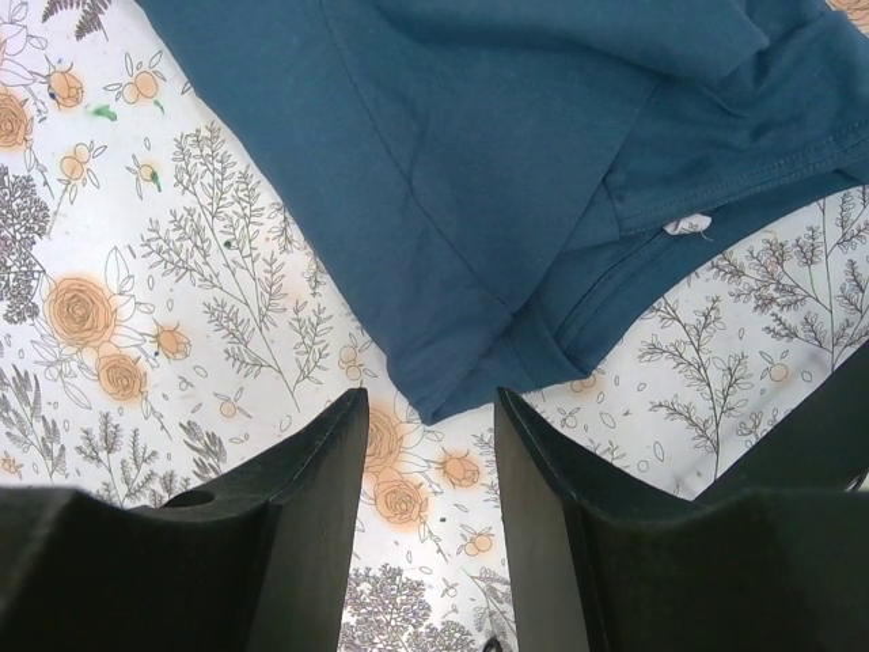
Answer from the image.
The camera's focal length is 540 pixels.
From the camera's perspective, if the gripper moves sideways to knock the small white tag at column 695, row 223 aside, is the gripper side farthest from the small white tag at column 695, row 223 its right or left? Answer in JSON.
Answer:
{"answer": "left"}
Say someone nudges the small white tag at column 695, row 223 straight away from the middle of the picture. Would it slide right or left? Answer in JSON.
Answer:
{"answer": "right"}
